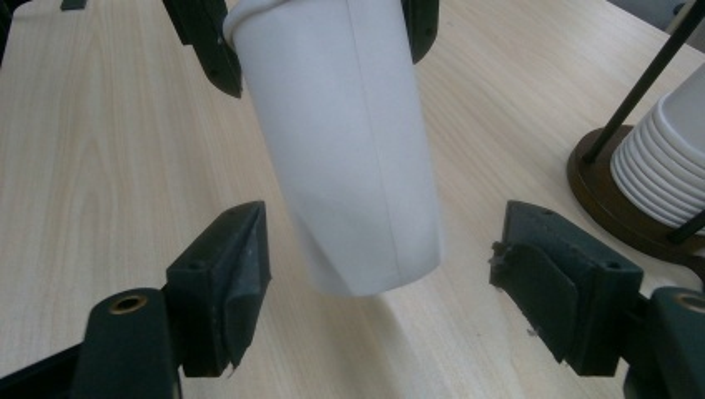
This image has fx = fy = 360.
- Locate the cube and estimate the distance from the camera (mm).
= No cube visible
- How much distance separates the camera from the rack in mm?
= 224
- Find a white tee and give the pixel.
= Not in the image
